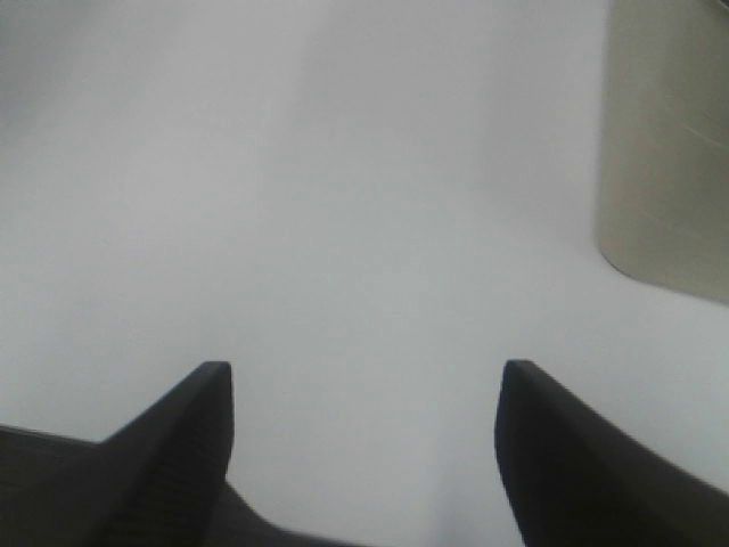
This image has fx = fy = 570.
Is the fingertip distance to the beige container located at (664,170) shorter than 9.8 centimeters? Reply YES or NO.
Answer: NO
